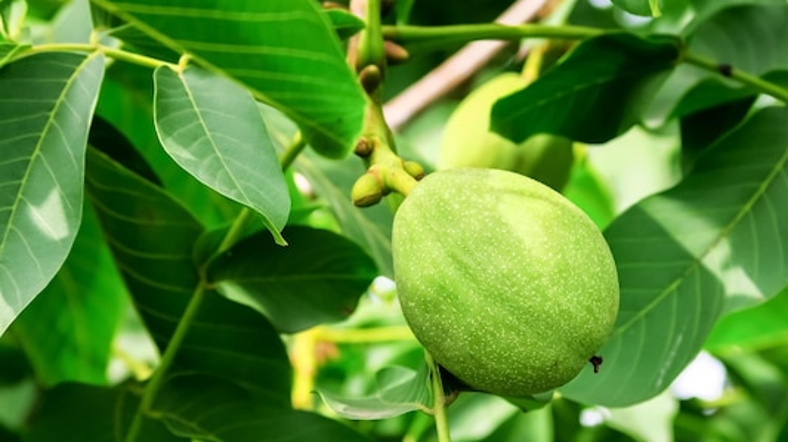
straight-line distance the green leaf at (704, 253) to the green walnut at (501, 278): 87 mm
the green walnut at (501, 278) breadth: 48 mm
